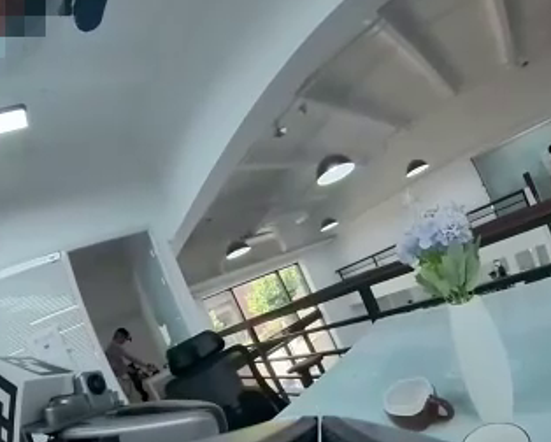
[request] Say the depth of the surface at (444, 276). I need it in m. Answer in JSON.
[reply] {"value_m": 0.30}
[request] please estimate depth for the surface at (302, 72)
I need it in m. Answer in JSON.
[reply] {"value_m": 1.49}
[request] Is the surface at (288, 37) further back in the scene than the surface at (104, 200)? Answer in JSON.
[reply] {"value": false}
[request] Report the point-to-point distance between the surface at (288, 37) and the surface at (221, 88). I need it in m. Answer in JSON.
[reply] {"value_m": 0.70}
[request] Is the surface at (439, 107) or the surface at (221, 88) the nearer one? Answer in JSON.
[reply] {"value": "surface at (221, 88)"}
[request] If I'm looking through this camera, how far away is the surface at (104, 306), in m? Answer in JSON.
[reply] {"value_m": 3.75}
